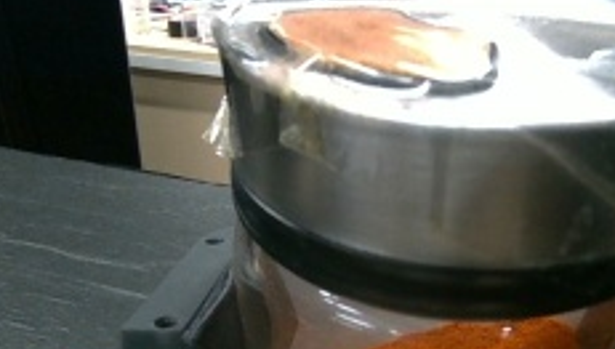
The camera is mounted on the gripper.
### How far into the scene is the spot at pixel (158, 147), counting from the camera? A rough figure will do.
It's roughly 1882 mm from the lens.

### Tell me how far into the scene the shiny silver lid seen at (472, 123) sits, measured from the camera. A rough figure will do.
Roughly 48 mm.

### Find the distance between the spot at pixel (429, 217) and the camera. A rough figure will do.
51 mm, roughly.

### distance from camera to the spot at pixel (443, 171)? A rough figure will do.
Somewhere near 49 mm.

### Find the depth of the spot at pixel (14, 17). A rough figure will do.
It's about 1371 mm away.

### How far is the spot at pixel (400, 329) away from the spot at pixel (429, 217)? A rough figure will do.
I get 14 mm.

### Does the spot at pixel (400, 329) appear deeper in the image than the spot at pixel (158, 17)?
no

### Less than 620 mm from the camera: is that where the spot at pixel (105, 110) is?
no

